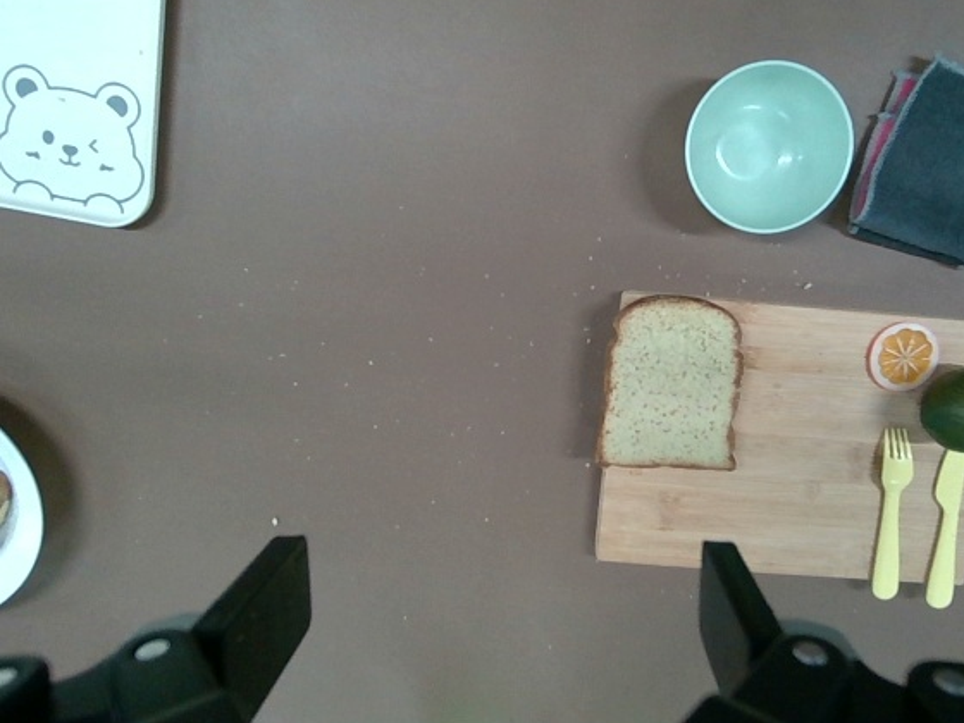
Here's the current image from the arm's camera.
Operator: If someone looks at this photo as it is, which side, left or right, should they search for the blue bowl seen at (x=770, y=129)?
Robot: right
Operator: If I poke the blue bowl seen at (x=770, y=129) on its right side, will it slide toward the centre of the photo?
Robot: yes
